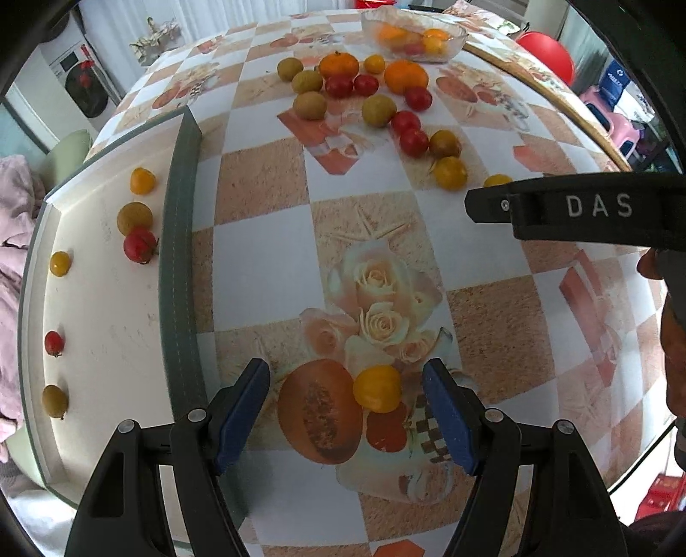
With a dark bar growing down from the image's top, would the orange fruit seen at <403, 74> stay uncovered longer than the yellow cherry tomato seen at <377, 391>?
Options: yes | no
no
If a robot cleared objects in order of distance from the camera, nearest first, would the yellow cherry tomato seen at <377, 391> be cleared before the orange fruit seen at <403, 74>?
Options: yes | no
yes
Flicking between left and right images of a stereo camera here, which would appear to jump more: the yellow cherry tomato seen at <377, 391> or the orange fruit seen at <403, 74>?
Options: the yellow cherry tomato | the orange fruit
the yellow cherry tomato
